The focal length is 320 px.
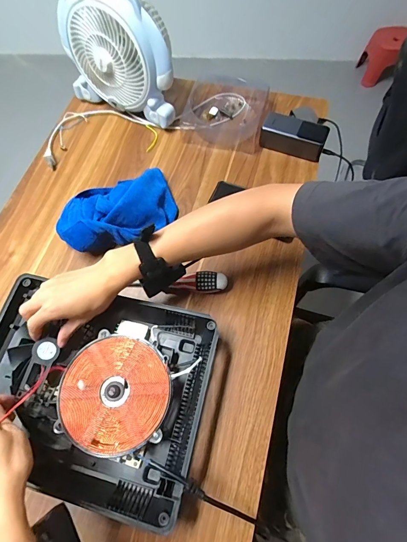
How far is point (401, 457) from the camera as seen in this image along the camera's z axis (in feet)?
0.814

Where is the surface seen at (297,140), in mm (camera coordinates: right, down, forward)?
(188, -259, 643)

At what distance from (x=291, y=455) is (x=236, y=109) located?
0.698 m

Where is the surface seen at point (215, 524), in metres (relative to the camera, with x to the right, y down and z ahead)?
(0.016, 0.339, 0.433)

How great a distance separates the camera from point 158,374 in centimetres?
46.0

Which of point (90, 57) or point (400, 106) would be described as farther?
point (400, 106)

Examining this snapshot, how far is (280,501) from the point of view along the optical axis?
0.586 m

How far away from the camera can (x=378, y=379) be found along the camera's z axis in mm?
299

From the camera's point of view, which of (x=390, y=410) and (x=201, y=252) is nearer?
(x=390, y=410)

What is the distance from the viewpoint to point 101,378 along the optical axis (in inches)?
18.05

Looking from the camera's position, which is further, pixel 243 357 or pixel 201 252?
pixel 243 357

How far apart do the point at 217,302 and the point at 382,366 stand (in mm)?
293

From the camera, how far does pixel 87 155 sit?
705 millimetres

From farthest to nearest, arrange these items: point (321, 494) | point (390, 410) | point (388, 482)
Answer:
1. point (321, 494)
2. point (390, 410)
3. point (388, 482)

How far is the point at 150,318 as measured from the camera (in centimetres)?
50.9

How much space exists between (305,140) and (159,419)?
1.847 ft

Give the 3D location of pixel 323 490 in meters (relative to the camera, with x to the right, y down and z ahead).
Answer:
(0.121, 0.222, 0.326)

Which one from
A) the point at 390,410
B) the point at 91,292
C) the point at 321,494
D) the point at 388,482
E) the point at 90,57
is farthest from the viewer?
the point at 90,57

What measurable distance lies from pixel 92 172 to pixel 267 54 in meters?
1.615

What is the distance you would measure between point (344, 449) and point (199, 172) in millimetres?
538

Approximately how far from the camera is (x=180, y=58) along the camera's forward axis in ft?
6.826

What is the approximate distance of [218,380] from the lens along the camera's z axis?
1.660 feet

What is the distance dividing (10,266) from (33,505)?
0.388 m
